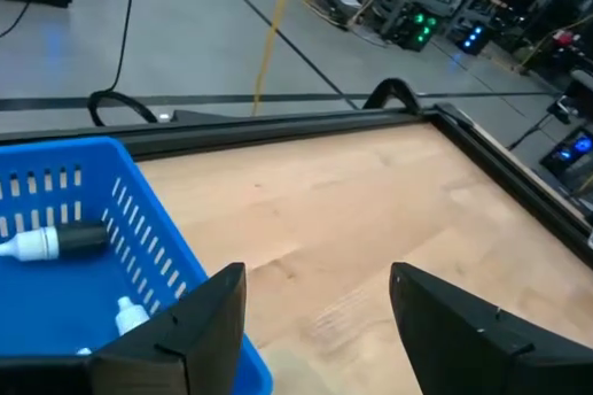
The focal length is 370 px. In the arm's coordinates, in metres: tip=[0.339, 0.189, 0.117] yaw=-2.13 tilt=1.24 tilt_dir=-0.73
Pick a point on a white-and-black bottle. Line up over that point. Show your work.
White-and-black bottle: pixel (52, 242)
Where the gripper would land: below the image
Offset right in the image ≈ -0.093 m
Offset up in the image ≈ 0.060 m
Image right, in the arm's axes = (cos(yaw), sin(yaw)) = (cos(-2.13), sin(-2.13)) = (-0.531, -0.848)
Image up, in the arm's axes = (-sin(yaw), cos(yaw)) = (0.848, -0.531)
Move = offset right × image right + offset up × image up = -0.093 × (-0.531, -0.848) + 0.060 × (0.848, -0.531) = (0.100, 0.047) m
New position = tip + move = (0.339, 0.189) + (0.100, 0.047) = (0.439, 0.236) m
Length of the move = √(0.100² + 0.047²) = 0.110 m
Lined up before the move (within 0.02 m)? 0.110 ≥ 0.02, so no
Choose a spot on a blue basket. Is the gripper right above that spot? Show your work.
Blue basket: pixel (29, 218)
Where the gripper would land: below the image
Offset right in the image ≈ -0.109 m
Offset up in the image ≈ 0.070 m
Image right, in the arm's axes = (cos(yaw), sin(yaw)) = (cos(-2.13), sin(-2.13)) = (-0.531, -0.848)
Image up, in the arm's axes = (-sin(yaw), cos(yaw)) = (0.848, -0.531)
Move = offset right × image right + offset up × image up = -0.109 × (-0.531, -0.848) + 0.070 × (0.848, -0.531) = (0.117, 0.055) m
New position = tip + move = (0.339, 0.189) + (0.117, 0.055) = (0.456, 0.244) m
Length of the move = √(0.117² + 0.055²) = 0.129 m
Lined up (within 0.02 m)? 0.129 ≥ 0.02, so no
